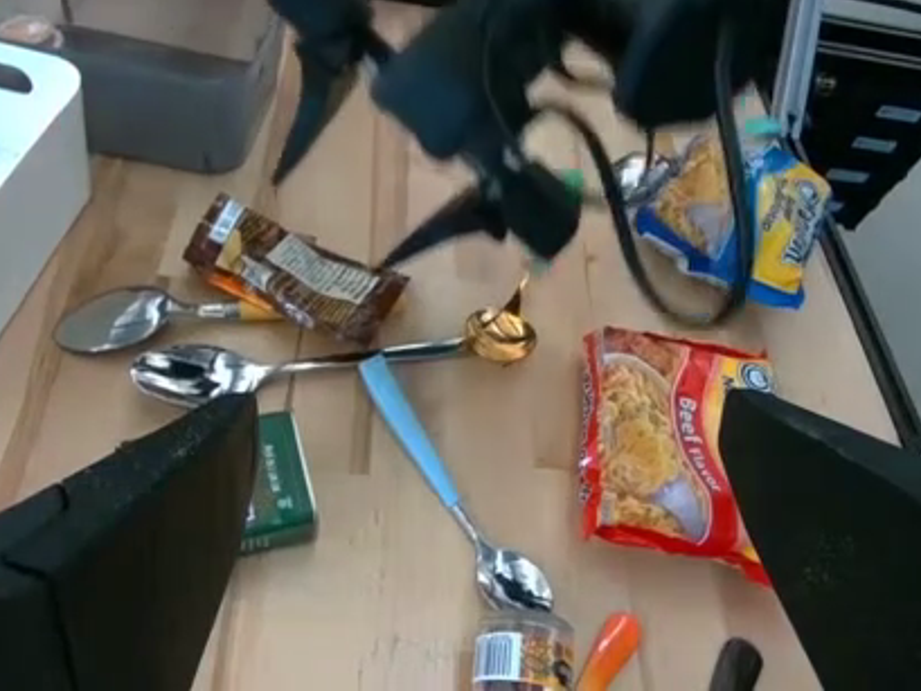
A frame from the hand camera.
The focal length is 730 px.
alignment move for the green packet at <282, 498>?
0.075m left, 0.142m down.
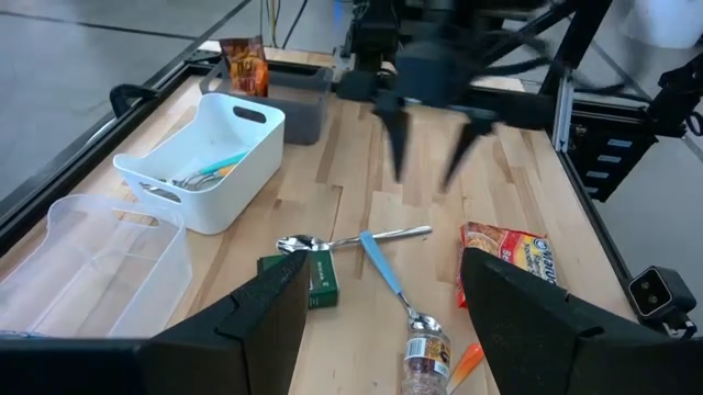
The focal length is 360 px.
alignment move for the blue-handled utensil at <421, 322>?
0.059m right, 0.190m down.
